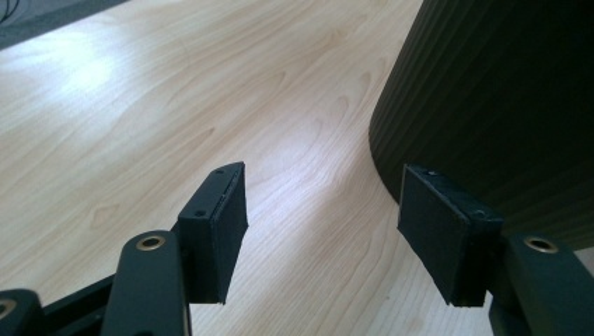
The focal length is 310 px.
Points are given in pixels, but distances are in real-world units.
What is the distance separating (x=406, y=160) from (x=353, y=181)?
0.155ft

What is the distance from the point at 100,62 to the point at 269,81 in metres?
0.154

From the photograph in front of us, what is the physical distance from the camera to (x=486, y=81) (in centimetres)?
15.2

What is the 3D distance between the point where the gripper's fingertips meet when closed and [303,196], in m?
0.122

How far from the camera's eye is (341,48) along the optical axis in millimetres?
339

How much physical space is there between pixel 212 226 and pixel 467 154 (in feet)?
0.529

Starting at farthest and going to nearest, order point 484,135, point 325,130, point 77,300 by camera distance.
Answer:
point 325,130 → point 484,135 → point 77,300

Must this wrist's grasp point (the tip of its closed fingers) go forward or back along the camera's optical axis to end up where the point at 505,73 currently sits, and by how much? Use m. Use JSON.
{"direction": "forward", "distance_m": 0.029}

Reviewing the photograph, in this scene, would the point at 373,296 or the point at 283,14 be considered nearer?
the point at 373,296

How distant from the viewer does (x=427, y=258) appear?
86mm

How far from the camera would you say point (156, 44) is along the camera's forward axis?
0.976 feet

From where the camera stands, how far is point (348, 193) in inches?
9.53

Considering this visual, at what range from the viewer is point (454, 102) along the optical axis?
173mm

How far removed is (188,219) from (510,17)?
15.6cm

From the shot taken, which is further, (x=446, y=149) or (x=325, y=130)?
(x=325, y=130)

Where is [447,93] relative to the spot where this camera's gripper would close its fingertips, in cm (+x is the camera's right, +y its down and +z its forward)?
(7.7, -5.1, 6.1)

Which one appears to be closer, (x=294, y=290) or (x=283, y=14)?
(x=294, y=290)

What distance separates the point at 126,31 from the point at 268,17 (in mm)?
150

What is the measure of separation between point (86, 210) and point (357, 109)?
23.6cm

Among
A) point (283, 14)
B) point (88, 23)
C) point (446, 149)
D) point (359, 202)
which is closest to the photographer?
point (446, 149)

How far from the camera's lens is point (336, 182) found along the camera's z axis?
0.246 meters

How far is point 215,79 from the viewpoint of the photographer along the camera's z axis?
28.4cm

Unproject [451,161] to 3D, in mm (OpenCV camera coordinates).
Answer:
(96, -4, 187)

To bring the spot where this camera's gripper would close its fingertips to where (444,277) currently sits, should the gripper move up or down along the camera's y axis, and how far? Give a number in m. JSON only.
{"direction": "down", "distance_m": 0.021}

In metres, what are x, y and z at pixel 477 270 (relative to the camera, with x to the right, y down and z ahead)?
(0.043, 0.024, 0.072)

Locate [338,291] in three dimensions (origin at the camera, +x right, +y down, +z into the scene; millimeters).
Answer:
(28, 82, 202)

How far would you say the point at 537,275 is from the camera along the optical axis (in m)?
0.057
